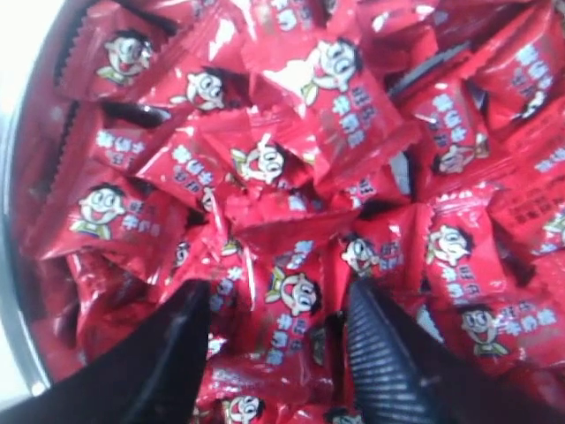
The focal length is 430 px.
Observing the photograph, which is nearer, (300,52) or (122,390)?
(122,390)

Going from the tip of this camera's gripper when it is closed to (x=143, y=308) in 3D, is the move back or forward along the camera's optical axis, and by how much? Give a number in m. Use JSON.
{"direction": "forward", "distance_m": 0.028}

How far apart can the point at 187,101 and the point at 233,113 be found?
14 millimetres

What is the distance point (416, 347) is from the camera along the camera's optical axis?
82 millimetres

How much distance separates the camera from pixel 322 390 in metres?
0.129

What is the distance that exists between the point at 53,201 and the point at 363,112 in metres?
0.089

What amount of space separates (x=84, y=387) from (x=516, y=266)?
11.8 centimetres

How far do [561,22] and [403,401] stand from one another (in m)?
0.103

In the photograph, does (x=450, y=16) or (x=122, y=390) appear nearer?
(x=122, y=390)

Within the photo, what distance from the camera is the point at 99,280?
0.136 meters

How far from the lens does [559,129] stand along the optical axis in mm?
120

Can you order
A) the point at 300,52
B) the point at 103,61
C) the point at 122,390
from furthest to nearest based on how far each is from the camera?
1. the point at 103,61
2. the point at 300,52
3. the point at 122,390

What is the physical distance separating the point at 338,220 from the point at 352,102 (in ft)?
0.099

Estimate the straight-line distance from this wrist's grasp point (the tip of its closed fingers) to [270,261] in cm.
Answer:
1.3

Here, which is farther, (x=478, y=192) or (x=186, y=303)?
(x=478, y=192)

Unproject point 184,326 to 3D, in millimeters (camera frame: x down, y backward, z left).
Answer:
(28, -92, 20)

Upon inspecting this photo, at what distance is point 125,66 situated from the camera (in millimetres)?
123

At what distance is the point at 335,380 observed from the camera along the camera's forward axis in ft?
0.428

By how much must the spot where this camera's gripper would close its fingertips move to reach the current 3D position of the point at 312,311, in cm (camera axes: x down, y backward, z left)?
(0.1, -0.1, -0.9)

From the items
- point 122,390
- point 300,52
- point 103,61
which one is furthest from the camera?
point 103,61

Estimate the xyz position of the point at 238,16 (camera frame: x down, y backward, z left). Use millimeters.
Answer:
(-44, -109, 11)

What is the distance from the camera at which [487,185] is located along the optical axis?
128 millimetres

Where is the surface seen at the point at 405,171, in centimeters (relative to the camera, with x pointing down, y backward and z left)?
(-0.7, -13.1, -3.8)

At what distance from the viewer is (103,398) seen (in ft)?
0.211

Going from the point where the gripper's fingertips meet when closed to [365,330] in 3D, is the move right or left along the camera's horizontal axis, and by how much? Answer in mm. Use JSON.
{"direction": "right", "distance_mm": 20}

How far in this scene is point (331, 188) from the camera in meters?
0.114

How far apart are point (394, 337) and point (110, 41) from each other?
103 mm
